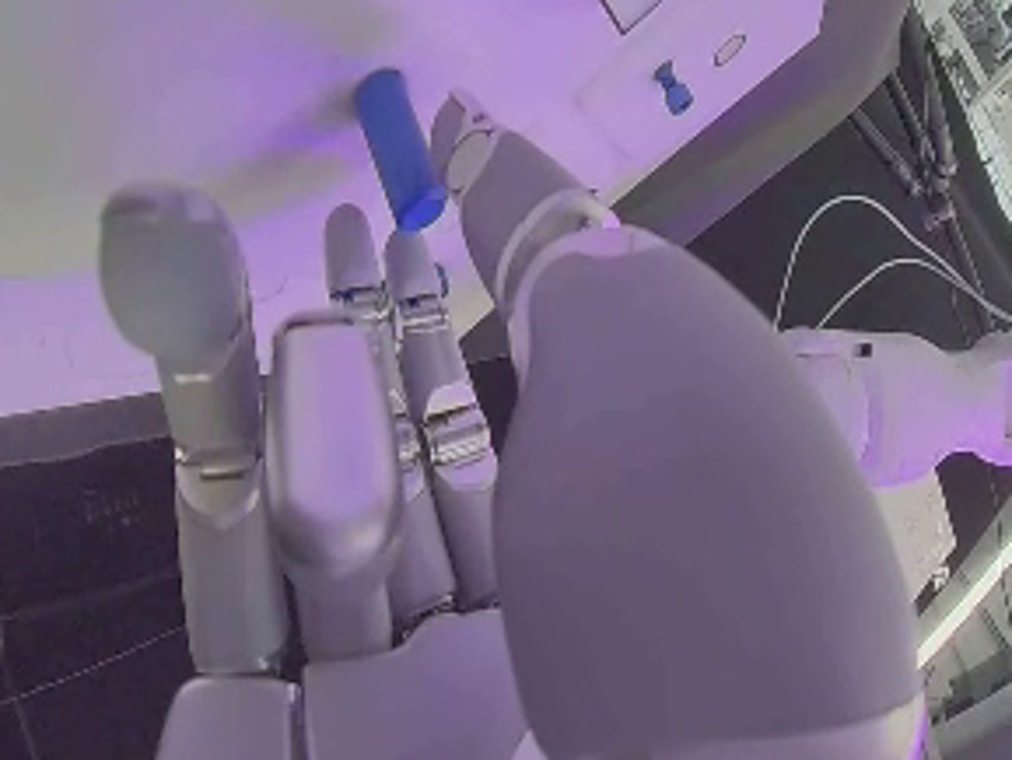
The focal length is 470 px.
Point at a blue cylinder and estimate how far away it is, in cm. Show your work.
Location: (386, 113)
Edge pixels: (370, 73), (427, 224)
Apparent size = sqrt((427 - 370)^2 + (224 - 73)^2) = 161 px
True size ≈ 4.5 cm
Depth = focal length * true size / apparent size = 470 * 4.5 / 161 = 13.1 cm
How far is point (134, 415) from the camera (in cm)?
21.7
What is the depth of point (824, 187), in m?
0.657
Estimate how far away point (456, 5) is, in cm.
13.6
